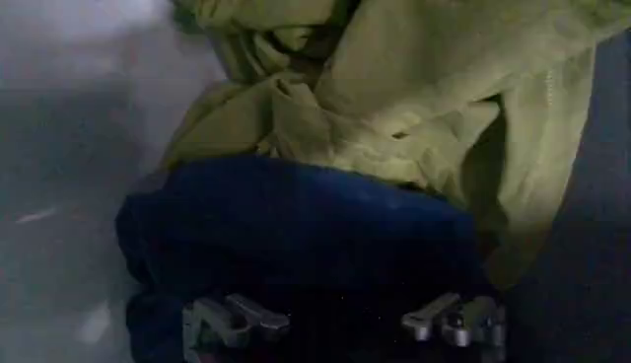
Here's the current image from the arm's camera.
How far is the surface at (272, 210) from me, looking through this camera? -> Approx. 15.2 centimeters.
How far is the surface at (240, 200) from where the picture was taken? -> Approx. 15.4 centimeters.
What distance separates the surface at (275, 183) from the surface at (272, 210)? -> Approx. 1.2 centimeters.
Report the depth value at the surface at (275, 183). -> Approx. 15.2 centimeters.
